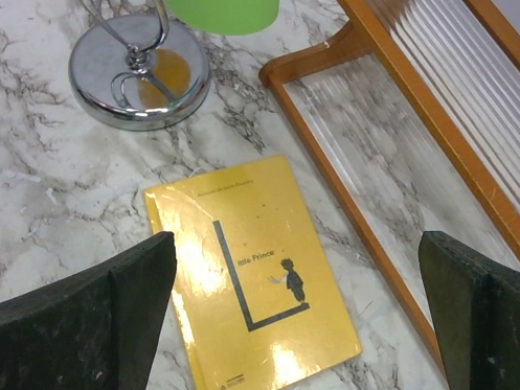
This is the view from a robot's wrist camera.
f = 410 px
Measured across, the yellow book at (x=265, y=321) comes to 147 millimeters.
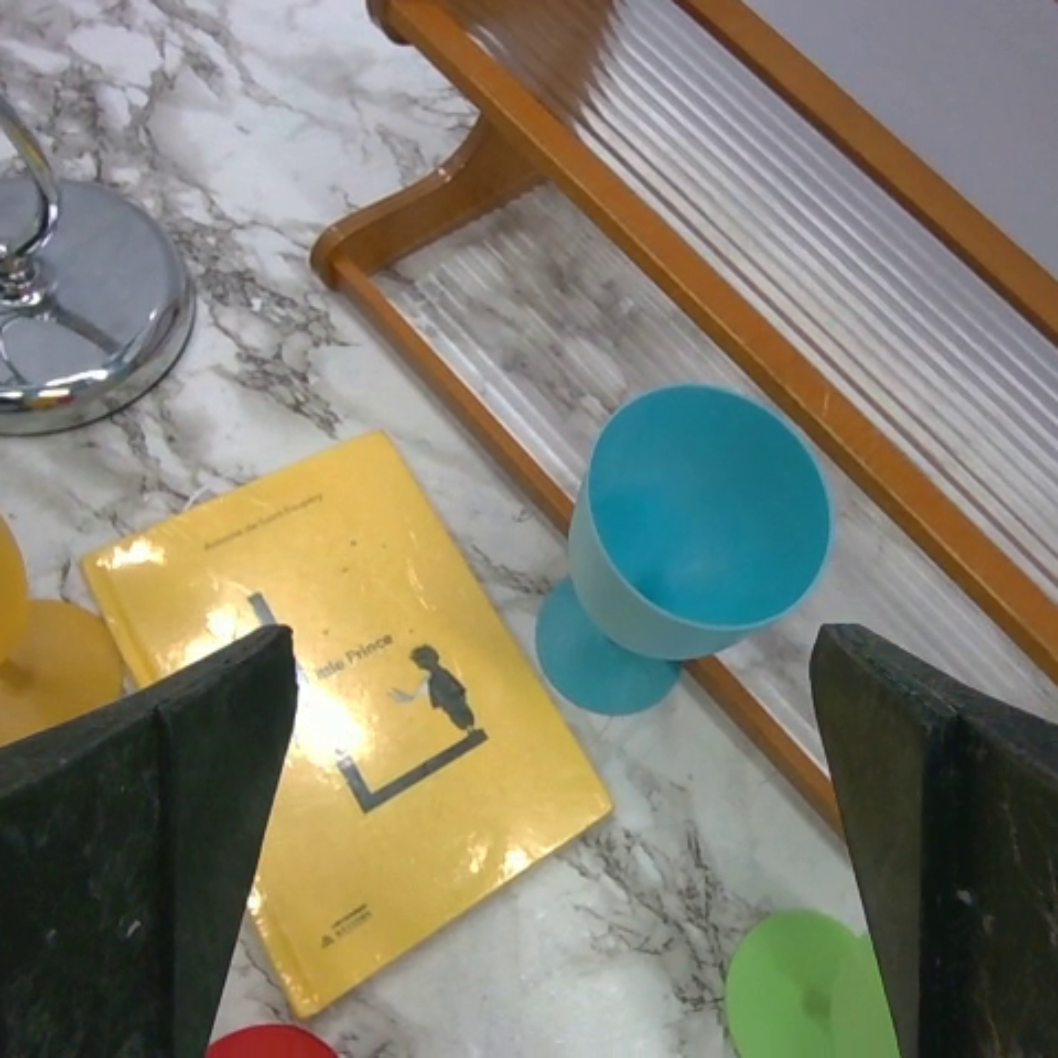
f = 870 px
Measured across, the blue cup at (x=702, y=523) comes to 76 millimeters.
